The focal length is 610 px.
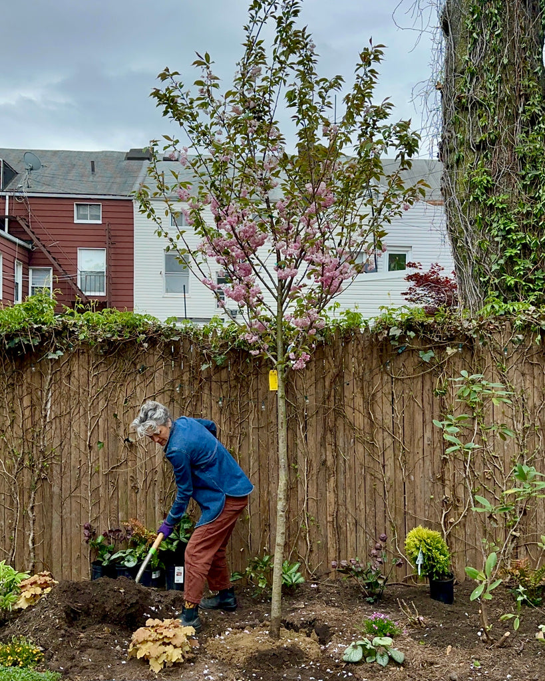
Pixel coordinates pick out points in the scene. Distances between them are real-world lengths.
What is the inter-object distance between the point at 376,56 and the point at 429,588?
3.75m

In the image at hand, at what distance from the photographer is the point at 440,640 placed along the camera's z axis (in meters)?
3.69

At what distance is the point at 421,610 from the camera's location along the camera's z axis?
4.19m

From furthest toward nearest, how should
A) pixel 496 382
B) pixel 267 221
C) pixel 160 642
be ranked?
1. pixel 496 382
2. pixel 267 221
3. pixel 160 642

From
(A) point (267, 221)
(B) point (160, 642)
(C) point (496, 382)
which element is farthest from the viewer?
(C) point (496, 382)

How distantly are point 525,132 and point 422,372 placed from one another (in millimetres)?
2366

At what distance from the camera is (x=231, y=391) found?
16.0ft

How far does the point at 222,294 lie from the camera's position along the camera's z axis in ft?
15.0

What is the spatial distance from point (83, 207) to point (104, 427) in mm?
13284

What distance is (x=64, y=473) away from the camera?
4852 millimetres

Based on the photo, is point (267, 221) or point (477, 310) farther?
point (477, 310)

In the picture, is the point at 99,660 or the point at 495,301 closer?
the point at 99,660

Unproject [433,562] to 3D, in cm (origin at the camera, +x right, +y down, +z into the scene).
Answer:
(115, 159, 433)

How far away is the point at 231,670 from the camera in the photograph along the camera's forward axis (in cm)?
335

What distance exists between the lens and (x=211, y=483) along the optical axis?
4133mm

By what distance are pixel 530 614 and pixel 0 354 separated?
4342mm

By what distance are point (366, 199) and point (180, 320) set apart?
199cm

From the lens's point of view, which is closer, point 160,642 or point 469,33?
point 160,642

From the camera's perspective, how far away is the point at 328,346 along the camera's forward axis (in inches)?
191

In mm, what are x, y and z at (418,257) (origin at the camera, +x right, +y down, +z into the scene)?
(3651, -2092, 15234)

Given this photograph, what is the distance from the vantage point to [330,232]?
387 centimetres

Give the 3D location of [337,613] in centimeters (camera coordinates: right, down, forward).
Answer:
(43, 182, 405)

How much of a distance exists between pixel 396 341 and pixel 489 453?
3.64ft
